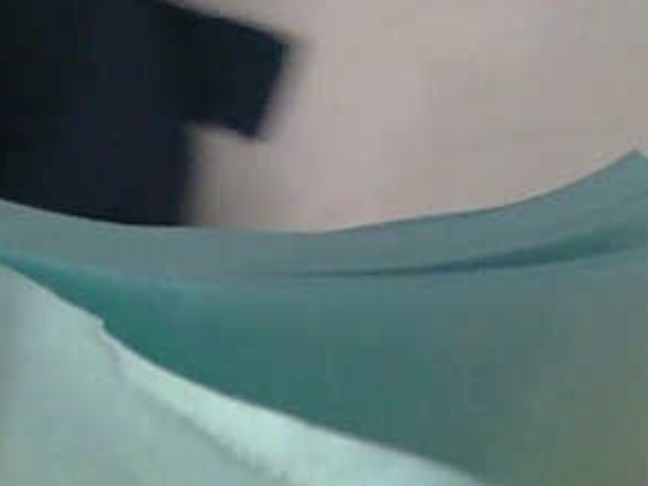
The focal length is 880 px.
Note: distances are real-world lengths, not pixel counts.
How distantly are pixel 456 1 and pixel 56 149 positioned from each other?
0.092 m

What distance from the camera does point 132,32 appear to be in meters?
0.198

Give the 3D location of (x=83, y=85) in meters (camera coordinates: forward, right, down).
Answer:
(0.193, -0.055, -0.036)

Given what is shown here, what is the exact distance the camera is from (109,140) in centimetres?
19.7

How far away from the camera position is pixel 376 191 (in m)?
0.193

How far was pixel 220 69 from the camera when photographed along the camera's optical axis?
197 mm

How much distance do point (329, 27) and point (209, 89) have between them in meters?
0.032

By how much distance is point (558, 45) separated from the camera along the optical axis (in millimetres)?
176

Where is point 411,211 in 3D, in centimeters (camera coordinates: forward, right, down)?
(19.1, 1.9, -0.7)

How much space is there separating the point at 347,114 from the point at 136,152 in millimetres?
50

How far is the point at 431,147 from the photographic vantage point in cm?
18.7

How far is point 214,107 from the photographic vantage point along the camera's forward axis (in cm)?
19.9

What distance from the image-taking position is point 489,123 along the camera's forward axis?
0.599 ft

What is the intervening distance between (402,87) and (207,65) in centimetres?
4.5

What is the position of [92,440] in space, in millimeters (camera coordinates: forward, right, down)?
(66, -18, 15)

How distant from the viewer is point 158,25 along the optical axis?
0.199 metres

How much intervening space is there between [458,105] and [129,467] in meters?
0.133
